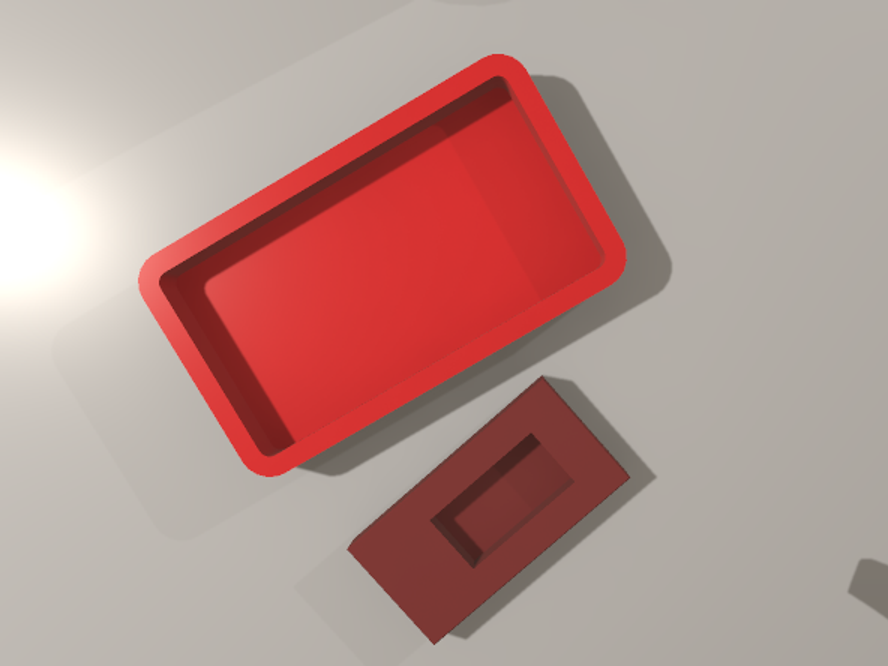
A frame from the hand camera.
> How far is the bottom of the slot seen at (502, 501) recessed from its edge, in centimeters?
0.9
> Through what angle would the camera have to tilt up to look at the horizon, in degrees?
84
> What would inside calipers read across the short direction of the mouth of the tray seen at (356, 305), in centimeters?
7.7
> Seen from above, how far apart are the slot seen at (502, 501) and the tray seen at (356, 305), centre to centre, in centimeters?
9.7
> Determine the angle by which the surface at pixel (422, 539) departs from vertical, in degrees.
90
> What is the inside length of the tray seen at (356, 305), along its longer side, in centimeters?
14.5
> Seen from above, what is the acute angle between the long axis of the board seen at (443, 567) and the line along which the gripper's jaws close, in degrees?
42
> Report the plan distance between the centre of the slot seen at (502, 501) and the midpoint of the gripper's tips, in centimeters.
1.2
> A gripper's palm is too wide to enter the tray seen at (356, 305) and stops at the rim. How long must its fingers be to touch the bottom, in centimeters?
1.4
